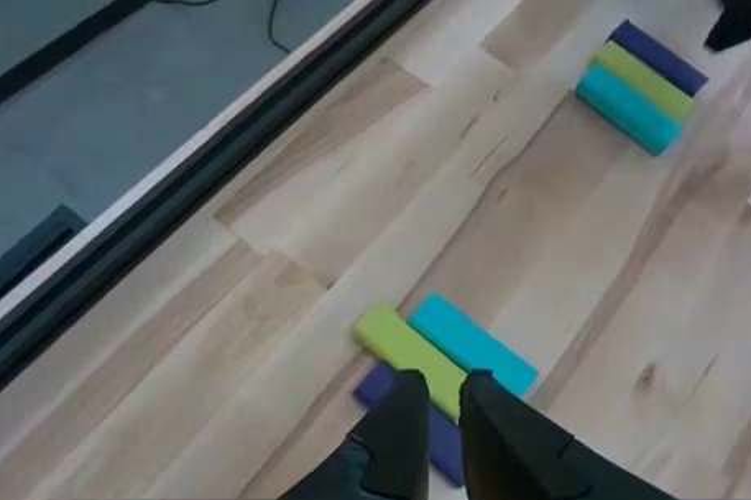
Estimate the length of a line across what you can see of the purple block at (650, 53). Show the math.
Actual size ≈ 7.4 cm
Endpoints: (617, 29), (700, 88)
Size in the image = √((700 − 617)² + (88 − 29)²) = 102 px
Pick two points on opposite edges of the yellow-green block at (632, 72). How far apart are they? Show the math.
Actual size ≈ 7.6 cm
Endpoints: (601, 49), (687, 113)
Size in the image = √((687 − 601)² + (113 − 49)²) = 107 px
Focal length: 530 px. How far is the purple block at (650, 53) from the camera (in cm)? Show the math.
Distance from the camera = focal length × actual size ÷ size in the image = 530 × 7.4 ÷ 102 = 38.5 cm
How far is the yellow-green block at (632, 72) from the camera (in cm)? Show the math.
Distance from the camera = focal length × actual size ÷ size in the image = 530 × 7.6 ÷ 107 = 37.6 cm
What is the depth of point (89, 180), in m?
1.264
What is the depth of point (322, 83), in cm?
36.2
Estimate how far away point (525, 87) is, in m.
0.384
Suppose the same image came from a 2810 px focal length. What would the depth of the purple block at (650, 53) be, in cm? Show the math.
Distance from the camera = focal length × actual size ÷ size in the image = 2810 × 7.4 ÷ 102 = 203.9 cm
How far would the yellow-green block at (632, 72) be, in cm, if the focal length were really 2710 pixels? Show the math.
Distance from the camera = focal length × actual size ÷ size in the image = 2710 × 7.6 ÷ 107 = 192.5 cm
